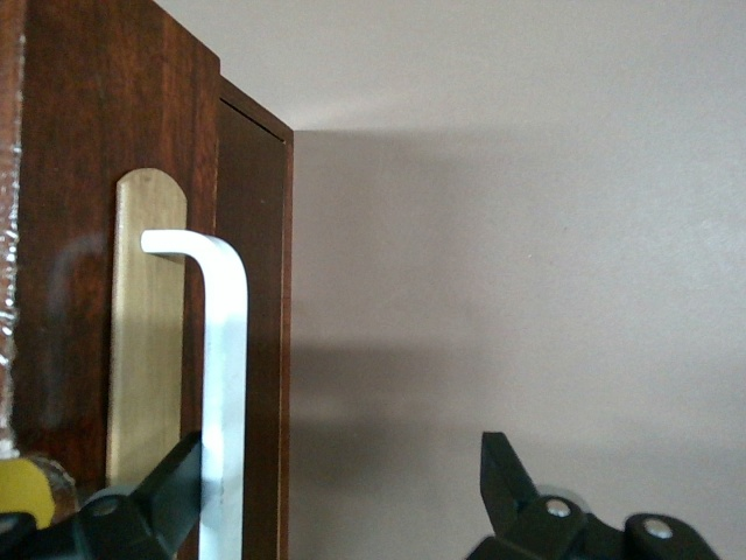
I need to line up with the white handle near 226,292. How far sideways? 34mm to the left
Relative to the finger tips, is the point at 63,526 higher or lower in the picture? lower
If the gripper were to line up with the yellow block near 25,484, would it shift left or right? left
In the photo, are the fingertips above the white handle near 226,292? no
